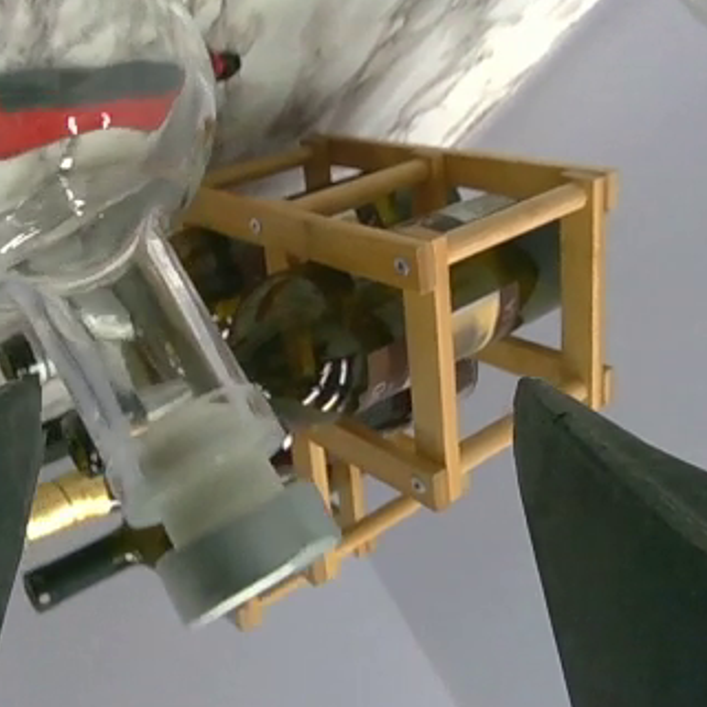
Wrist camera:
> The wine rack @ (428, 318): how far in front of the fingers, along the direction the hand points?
13.6 cm
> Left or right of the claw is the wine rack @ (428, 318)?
right
